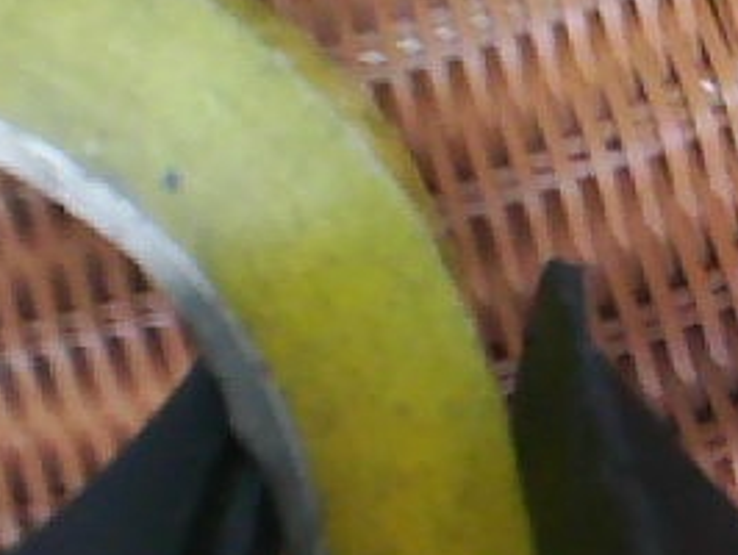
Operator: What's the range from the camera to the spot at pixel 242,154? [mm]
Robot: 97mm.
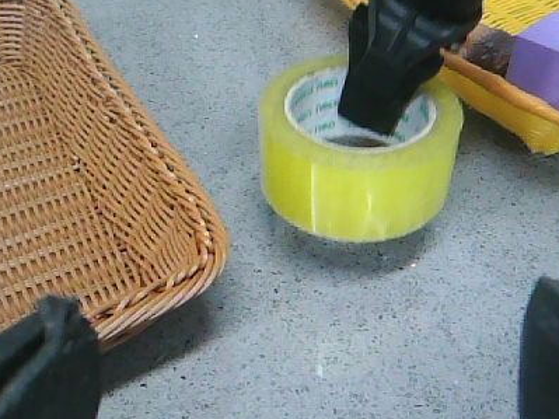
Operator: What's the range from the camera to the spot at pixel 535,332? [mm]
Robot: 98mm.
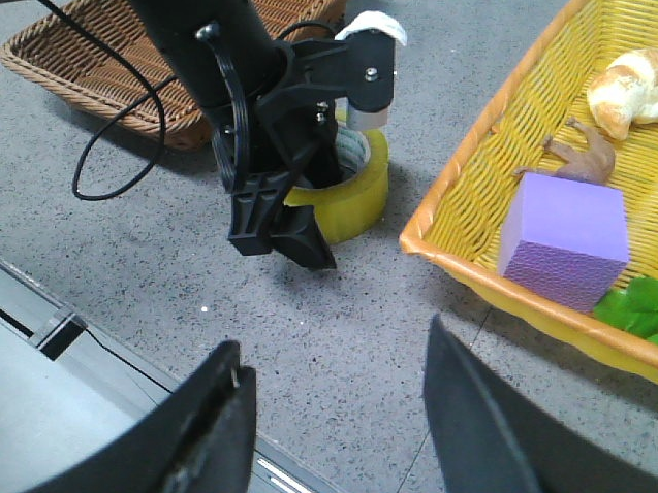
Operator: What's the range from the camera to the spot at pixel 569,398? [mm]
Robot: 320mm.
